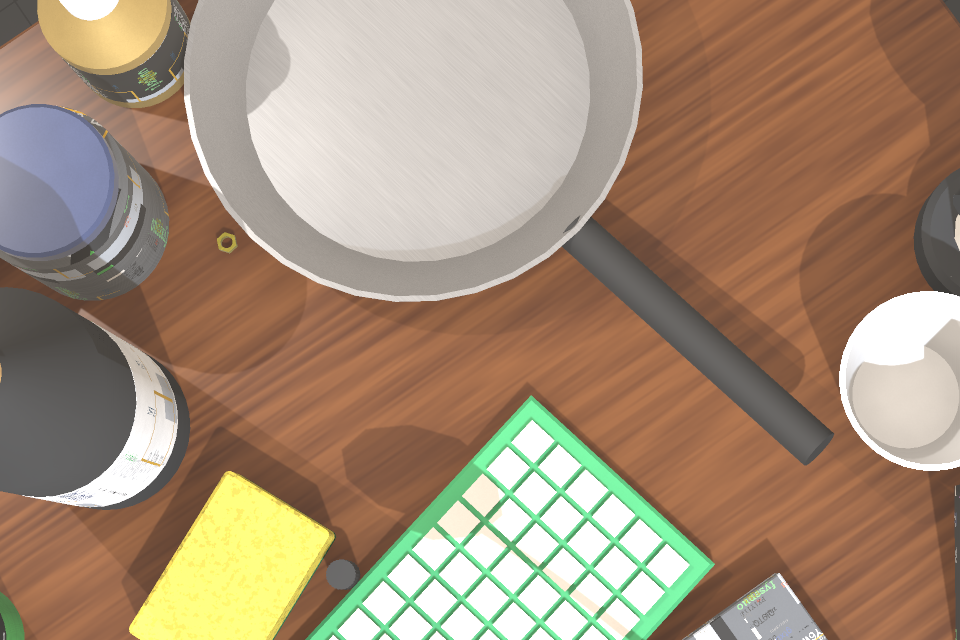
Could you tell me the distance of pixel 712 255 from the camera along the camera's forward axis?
4.035ft

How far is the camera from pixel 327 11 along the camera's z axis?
1.25 m

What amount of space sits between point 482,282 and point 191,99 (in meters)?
0.18

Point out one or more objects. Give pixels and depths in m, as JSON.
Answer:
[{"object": "cap", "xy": [343, 574], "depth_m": 1.189}, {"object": "jar", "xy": [76, 204], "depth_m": 1.101}]

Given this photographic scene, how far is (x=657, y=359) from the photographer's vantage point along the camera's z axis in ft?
4.02

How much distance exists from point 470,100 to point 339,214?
93 millimetres

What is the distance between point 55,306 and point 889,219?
0.47 m

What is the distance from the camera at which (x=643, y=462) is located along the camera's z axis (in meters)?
1.22

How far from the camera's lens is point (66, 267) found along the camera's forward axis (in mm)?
1120

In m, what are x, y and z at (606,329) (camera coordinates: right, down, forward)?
(0.067, 0.005, 1.227)

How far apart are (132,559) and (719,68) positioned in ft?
1.34

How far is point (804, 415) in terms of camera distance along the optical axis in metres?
1.15

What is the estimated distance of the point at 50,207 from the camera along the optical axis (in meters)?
1.10

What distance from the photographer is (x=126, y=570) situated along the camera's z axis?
122.2 centimetres

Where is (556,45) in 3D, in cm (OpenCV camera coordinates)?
(4.1, -14.8, 124.3)
